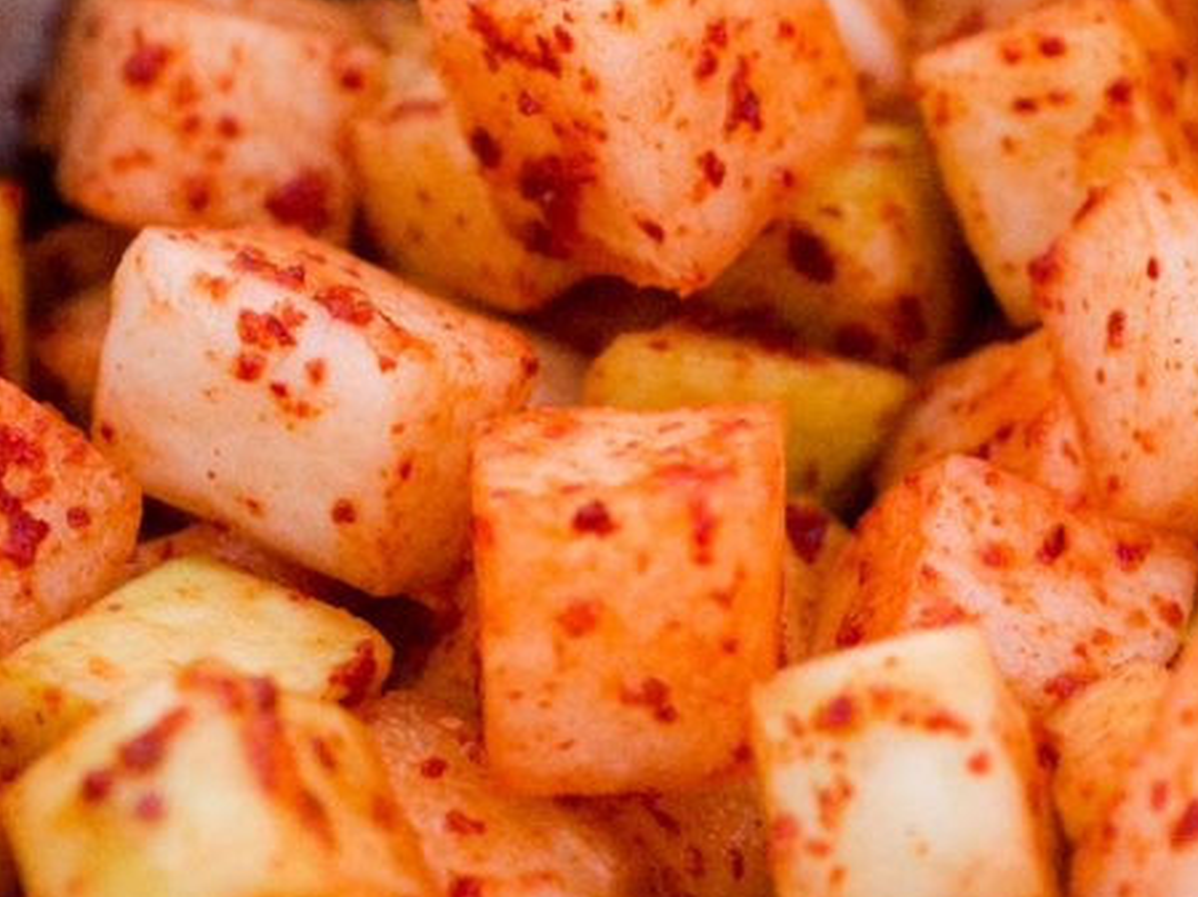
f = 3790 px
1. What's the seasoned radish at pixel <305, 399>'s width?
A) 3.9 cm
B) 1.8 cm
B) 1.8 cm
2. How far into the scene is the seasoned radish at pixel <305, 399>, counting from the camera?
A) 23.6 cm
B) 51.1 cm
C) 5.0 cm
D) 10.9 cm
A) 23.6 cm
